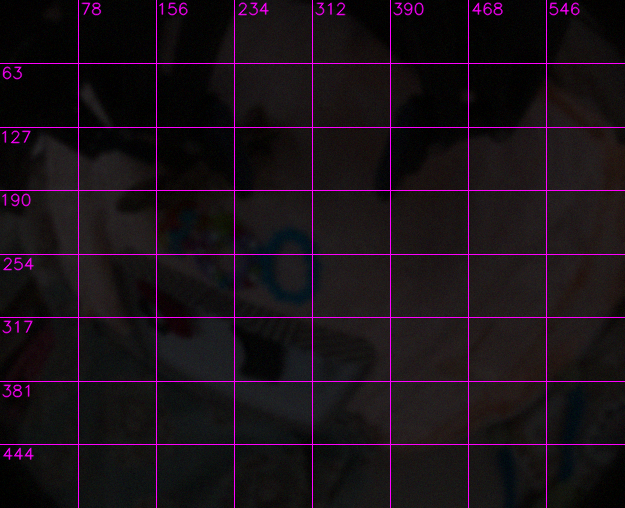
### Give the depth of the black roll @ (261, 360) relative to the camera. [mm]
239 millimetres from the camera.

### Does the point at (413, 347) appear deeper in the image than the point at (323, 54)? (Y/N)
Y

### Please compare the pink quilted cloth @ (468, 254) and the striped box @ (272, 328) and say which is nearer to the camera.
The closer one is the pink quilted cloth.

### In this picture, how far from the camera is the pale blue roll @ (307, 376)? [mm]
Somewhere near 218 millimetres.

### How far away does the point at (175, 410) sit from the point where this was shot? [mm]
The camera is 331 millimetres from the point at (175, 410).

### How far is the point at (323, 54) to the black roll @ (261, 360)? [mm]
About 284 millimetres apart.

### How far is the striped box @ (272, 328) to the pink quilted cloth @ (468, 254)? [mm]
180 millimetres or so.

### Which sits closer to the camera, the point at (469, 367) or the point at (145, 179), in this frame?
The point at (145, 179) sits closer.

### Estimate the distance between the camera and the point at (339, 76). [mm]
128 millimetres or so.

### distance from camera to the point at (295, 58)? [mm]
It's 127 millimetres away.

